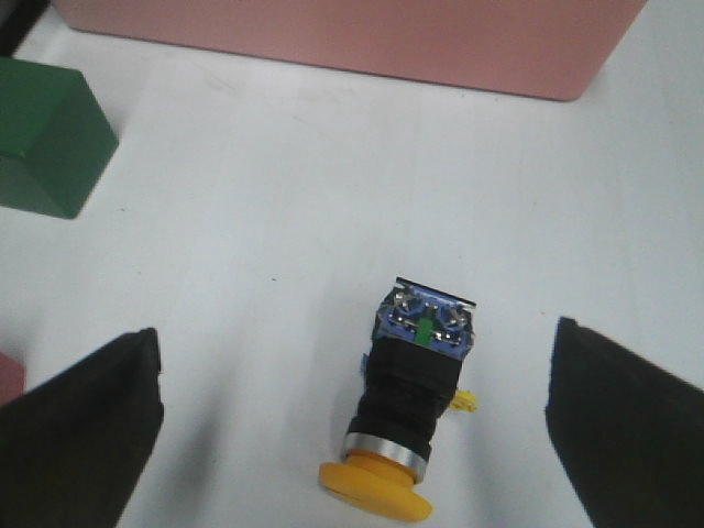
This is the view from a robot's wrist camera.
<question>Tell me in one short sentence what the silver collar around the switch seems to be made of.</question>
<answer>It seems to be made of metal.</answer>
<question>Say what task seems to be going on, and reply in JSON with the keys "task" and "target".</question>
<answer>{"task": "the gripper appears to be positioned to pick up an object from the white surface", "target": "push-button switch with an orange-yellow cap"}</answer>
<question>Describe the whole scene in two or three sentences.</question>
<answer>A push-button switch with an orange-yellow mushroom-shaped cap, a metal collar and a black body lies on its side on a white surface, between two dark gripper fingers at the bottom corners. A green block-like object sits at the left edge, and part of a large pinkish-red object runs along the top. A small piece of something red also shows at the lower left edge.</answer>
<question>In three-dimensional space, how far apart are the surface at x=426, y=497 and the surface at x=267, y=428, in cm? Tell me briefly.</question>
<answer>Around 6.4 cm.</answer>
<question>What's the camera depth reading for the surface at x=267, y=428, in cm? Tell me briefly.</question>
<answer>That's 20.8 cm.</answer>
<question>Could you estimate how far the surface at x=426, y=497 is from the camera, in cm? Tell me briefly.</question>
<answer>Looks like 20.0 cm.</answer>
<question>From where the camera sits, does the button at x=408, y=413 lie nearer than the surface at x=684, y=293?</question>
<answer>yes</answer>
